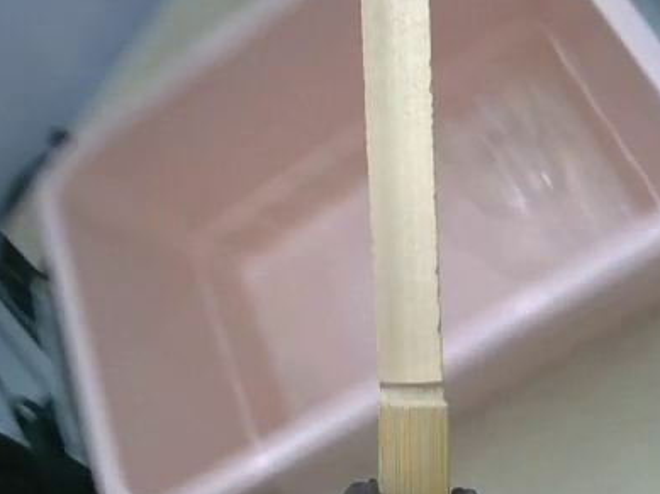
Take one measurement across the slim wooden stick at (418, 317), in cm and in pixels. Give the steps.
Actual span ~ 1.1 cm
Edge pixels: (377, 319), (441, 317)
Apparent span = sqrt((441 - 377)**2 + (319 - 317)**2) = 64 px
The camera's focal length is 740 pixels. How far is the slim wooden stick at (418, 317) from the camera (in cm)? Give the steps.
Depth = focal length * actual span / apparent span = 740 * 1.1 / 64 = 12.7 cm
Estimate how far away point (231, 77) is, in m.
0.376
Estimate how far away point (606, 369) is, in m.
0.394
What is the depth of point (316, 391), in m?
0.460
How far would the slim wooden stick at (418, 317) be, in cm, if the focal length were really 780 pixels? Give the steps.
Depth = focal length * actual span / apparent span = 780 * 1.1 / 64 = 13.4 cm
